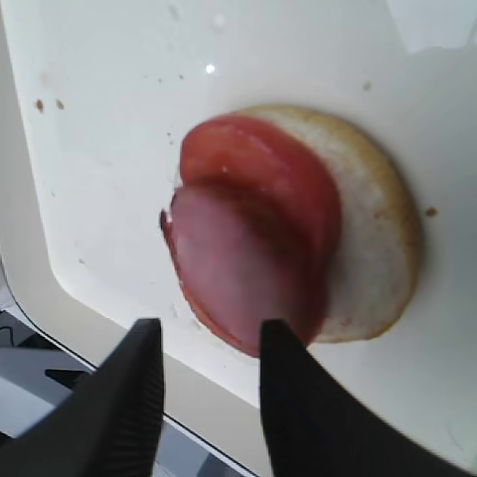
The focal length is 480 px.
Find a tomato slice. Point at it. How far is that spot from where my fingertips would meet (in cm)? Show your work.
Where the fingertips would meet: at (210, 322), depth ≈ 12.2 cm
Tomato slice: at (241, 149), depth ≈ 13.7 cm
Forward = object depth - fingertip depth = 13.7 - 12.2 = 1.5 cm
Right of the fingertips ≈ 0.9 cm
Down from the fingertips ≈ -4.6 cm
Distance = √(forward² + right² + down²) = √(1.5² + 0.9² + (-4.6)²) = 4.9 cm
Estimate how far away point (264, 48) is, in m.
0.147
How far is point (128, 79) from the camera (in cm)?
18.6
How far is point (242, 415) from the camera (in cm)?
23.5
